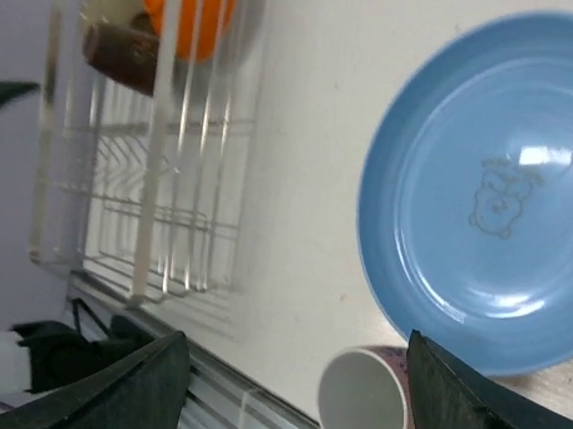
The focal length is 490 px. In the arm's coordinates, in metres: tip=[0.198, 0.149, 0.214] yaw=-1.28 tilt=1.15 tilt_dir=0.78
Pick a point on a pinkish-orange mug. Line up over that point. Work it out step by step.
Pinkish-orange mug: at (362, 393)
Going straight down, the gripper lands at: (534, 330)
Gap right in the image ≈ -0.093 m
Gap up in the image ≈ -0.041 m
Image right, in the arm's axes = (cos(yaw), sin(yaw)) = (cos(-1.28), sin(-1.28)) = (0.287, -0.958)
Image up, in the arm's axes = (-sin(yaw), cos(yaw)) = (0.958, 0.287)
Move = gap right · image right + gap up · image up = -0.093 · (0.287, -0.958) + (-0.041) · (0.958, 0.287) = (-0.066, 0.077) m
New position = tip + move = (0.198, 0.149) + (-0.066, 0.077) = (0.132, 0.226) m
Length of the move = √((-0.066)² + 0.077²) = 0.101 m
Lined up to begin with (within 0.02 m)? 0.101 ≥ 0.02, so no
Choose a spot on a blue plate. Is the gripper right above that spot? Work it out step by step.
Blue plate: at (524, 192)
Going straight down, the gripper lands at: (534, 330)
Gap right in the image ≈ -0.006 m
Gap up in the image ≈ 0.078 m
Image right, in the arm's axes = (cos(yaw), sin(yaw)) = (cos(-1.28), sin(-1.28)) = (0.287, -0.958)
Image up, in the arm's axes = (-sin(yaw), cos(yaw)) = (0.958, 0.287)
Move = gap right · image right + gap up · image up = -0.006 · (0.287, -0.958) + 0.078 · (0.958, 0.287) = (0.073, 0.028) m
New position = tip + move = (0.198, 0.149) + (0.073, 0.028) = (0.271, 0.177) m
Length of the move = √(0.073² + 0.028²) = 0.078 m
Lined up (within 0.02 m)? 0.078 ≥ 0.02, so no
